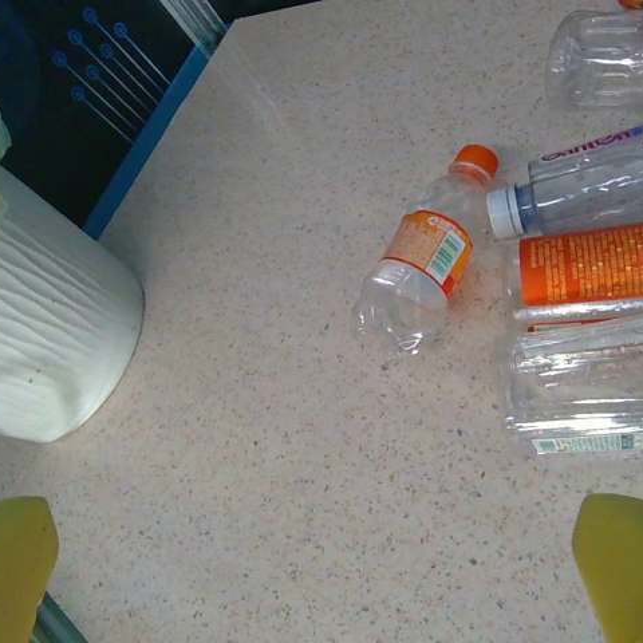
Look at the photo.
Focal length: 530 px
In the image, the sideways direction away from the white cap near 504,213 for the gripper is left.
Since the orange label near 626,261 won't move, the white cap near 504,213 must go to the right in the image to meet it.
